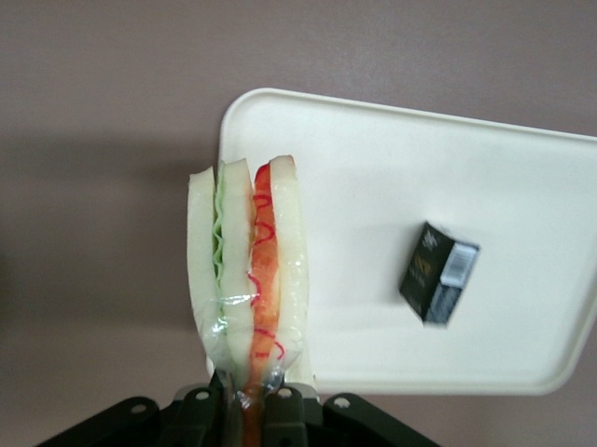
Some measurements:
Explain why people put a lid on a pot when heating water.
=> A lid traps heat and steam, so the water boils faster.
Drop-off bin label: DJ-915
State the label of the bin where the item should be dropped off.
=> The drop-off bin label is DJ-915.
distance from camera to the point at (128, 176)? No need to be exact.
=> I'd say 279 mm.
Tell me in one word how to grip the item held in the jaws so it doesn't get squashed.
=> Gently
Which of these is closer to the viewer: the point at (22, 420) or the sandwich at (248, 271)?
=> The sandwich at (248, 271) is nearer.
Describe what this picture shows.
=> A black gripper holds a plastic-wrapped sandwich beside a white tray with a small black box on it.
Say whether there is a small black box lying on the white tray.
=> Yes, there is.
